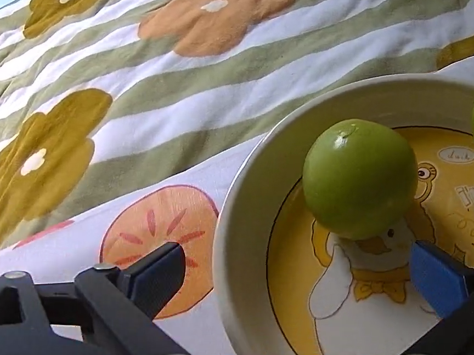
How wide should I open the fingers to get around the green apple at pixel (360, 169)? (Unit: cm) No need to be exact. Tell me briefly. 5 centimeters or so.
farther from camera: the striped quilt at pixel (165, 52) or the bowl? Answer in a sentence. I think the striped quilt.
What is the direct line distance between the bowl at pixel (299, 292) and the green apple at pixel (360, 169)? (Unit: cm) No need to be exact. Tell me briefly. roughly 7 centimeters
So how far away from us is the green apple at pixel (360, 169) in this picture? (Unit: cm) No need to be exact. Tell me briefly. 18 centimeters, roughly.
